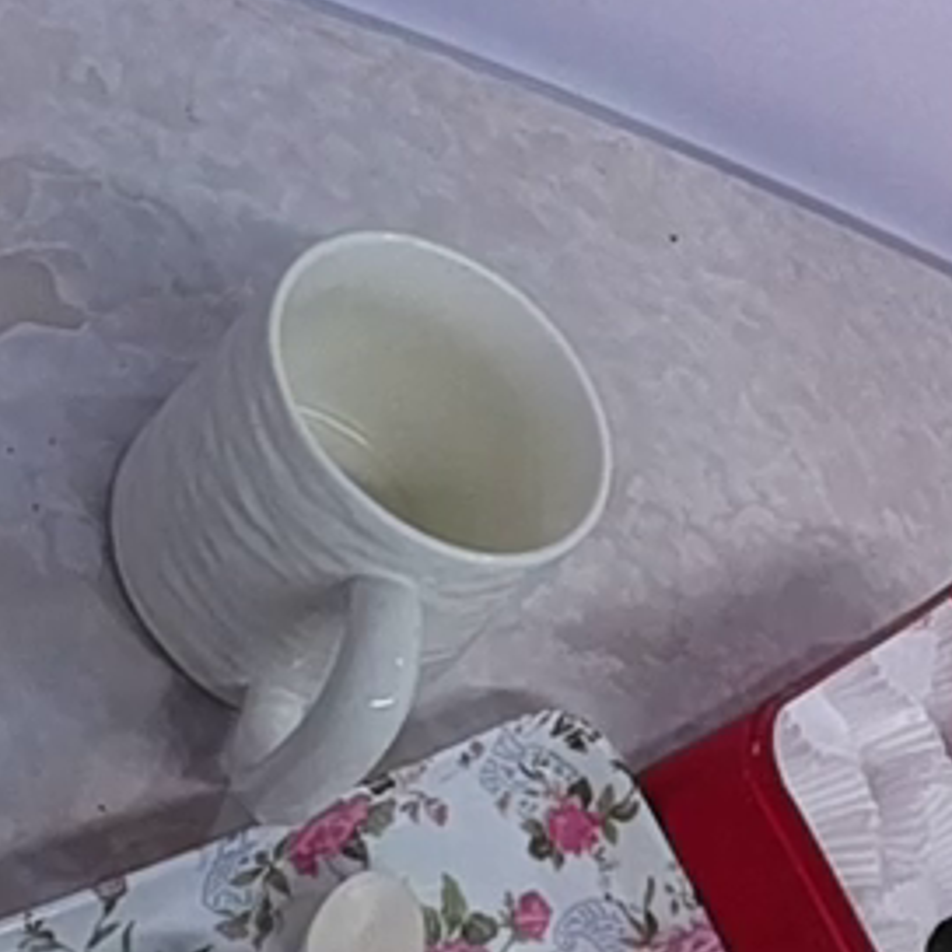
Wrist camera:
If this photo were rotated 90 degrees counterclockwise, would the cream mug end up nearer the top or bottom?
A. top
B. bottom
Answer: B. bottom
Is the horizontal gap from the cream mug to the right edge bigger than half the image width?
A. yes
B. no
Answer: A. yes
